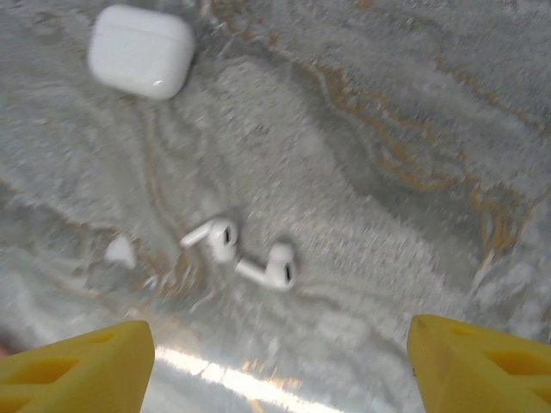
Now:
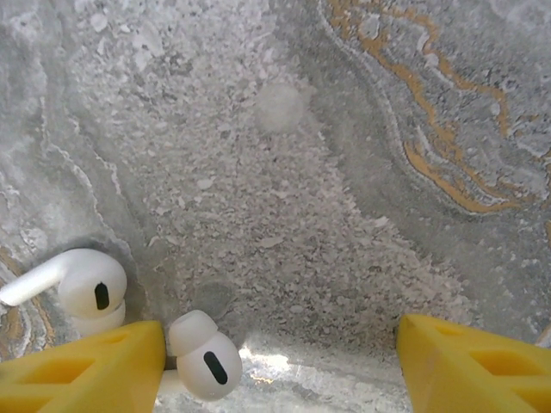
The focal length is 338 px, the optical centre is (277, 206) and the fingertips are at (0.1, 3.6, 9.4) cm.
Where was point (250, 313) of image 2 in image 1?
[300, 252]
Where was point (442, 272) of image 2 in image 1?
[408, 225]
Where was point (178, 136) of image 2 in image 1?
[263, 162]
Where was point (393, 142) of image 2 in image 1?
[370, 156]
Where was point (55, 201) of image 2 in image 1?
[206, 197]
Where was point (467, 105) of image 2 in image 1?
[408, 133]
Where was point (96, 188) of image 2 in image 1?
[226, 190]
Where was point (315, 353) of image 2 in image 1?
[338, 277]
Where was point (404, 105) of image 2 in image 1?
[373, 137]
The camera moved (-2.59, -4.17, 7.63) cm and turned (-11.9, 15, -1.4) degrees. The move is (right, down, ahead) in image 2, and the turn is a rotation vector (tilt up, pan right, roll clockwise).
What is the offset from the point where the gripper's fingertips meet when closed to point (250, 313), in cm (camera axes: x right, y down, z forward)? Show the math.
In image 1: (300, 252)
Lens distortion: small
Without the rotation = (300, 252) rotated by (11.9, -15, 1.4) degrees = (210, 181)
Disparity in y = 181 - 313 = -132 px
Pixels from centre = 181 - 206 = -25 px
Depth = (focal length * move down - pixels from centre * move ahead) / disparity = (338 * (-4.17) - (-25) * 7.63) / (-132) = (-1409.46 - (-190.75)) / (-132) = -1218.71 / (-132) = 9.2 cm
Right of the camera = (x - centre x) * depth / focal length = (250 - 277) * 9.2 / 338 = -0.7 cm
Down from the camera = (y - centre y) * depth / focal length = (313 - 206) * 9.2 / 338 = 2.9 cm
From the fingertips = (right, down, depth) - fingertips = (-0.7, 2.9, 9.2) - (0.1, 3.6, 9.4) = (-0.8, -0.7, -0.2) cm
Between the fingers? yes
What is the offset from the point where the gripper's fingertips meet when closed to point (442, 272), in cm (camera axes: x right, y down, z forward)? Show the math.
In image 1: (408, 225)
Lens distortion: small
Without the rotation = (408, 225) rotated by (11.9, -15, 1.4) degrees = (314, 157)
Disparity in x = 314 - 442 = -128 px
Pixels from centre = 314 - 277 = 37 px
Depth = (focal length * move right - pixels from centre * move ahead) / disparity = (338 * (-2.59) - 37 * 7.63) / (-128) = (-875.42 - 282.31) / (-128) = -1157.73 / (-128) = 9.0 cm
Right of the camera = (x - centre x) * depth / focal length = (442 - 277) * 9.0 / 338 = 4.4 cm
Down from the camera = (y - centre y) * depth / focal length = (272 - 206) * 9.0 / 338 = 1.8 cm
From the fingertips = (right, down, depth) - fingertips = (4.4, 1.8, 9.0) - (0.1, 3.6, 9.4) = (4.3, -1.8, -0.4) cm
Between the fingers? maybe
